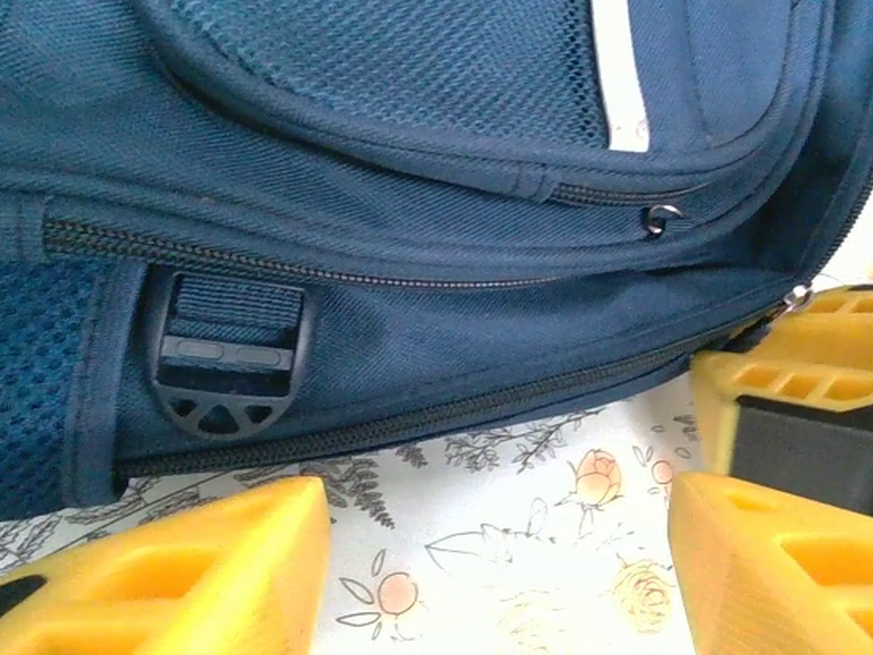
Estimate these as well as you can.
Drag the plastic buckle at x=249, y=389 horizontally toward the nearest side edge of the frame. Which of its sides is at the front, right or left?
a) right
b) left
b) left
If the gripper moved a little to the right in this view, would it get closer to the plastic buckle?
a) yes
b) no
b) no
